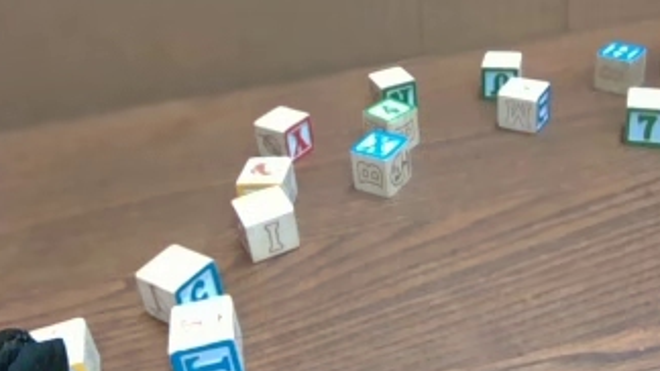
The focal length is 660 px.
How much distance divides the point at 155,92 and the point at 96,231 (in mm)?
216

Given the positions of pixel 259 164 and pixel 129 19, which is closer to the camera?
pixel 259 164

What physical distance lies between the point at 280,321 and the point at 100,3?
1.218 feet

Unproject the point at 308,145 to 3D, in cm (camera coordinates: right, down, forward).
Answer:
(-1.5, -3.1, 50.1)

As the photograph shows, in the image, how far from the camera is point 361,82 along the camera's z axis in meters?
0.599

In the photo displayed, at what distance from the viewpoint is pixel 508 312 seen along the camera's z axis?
0.339 meters

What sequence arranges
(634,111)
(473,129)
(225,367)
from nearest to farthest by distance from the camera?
(225,367), (634,111), (473,129)

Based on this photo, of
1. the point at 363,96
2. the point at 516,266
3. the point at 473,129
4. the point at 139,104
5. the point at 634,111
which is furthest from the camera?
the point at 139,104

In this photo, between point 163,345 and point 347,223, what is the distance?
0.434ft

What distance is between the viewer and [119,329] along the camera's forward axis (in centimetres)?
36.9

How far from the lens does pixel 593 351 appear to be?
310 millimetres

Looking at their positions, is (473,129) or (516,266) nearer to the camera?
(516,266)

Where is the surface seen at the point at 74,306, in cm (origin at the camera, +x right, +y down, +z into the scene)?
(-14.5, 6.8, 39.1)

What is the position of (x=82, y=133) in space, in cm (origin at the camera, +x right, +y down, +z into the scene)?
(-21.5, -4.6, 58.8)

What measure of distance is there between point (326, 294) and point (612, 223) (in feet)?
0.569

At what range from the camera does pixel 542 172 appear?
439mm

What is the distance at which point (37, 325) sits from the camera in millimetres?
382

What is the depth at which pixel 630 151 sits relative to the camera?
1.462 feet

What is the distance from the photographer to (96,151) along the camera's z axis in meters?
0.554

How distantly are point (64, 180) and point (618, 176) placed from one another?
0.404 m

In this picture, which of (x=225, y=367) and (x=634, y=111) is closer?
(x=225, y=367)

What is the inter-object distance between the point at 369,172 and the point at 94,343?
19.1cm

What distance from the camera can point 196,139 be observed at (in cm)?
54.8
